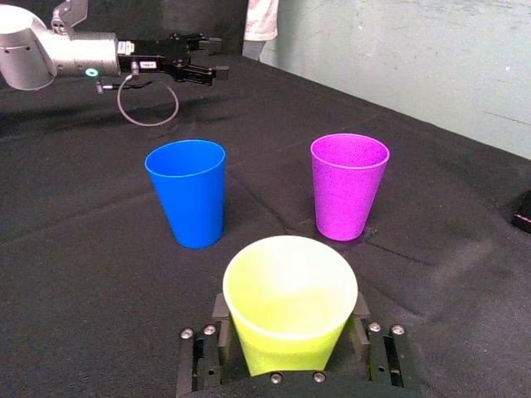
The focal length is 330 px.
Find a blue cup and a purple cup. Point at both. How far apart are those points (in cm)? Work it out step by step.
Blue cup: at (192, 195), depth ~ 25.1 cm
Purple cup: at (348, 186), depth ~ 25.6 cm
Offset in the image plane ~ 12.2 cm
Depth offset = 25.6 - 25.1 = 0.5 cm
Total distance = sqrt(offset in the image plane**2 + depth offset**2) = sqrt(12.2**2 + 0.5**2) = 12.2 cm
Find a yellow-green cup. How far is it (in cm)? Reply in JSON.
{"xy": [290, 290], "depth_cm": 18.7}
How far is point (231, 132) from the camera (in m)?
0.501
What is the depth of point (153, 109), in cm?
58.3
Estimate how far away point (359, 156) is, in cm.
30.3
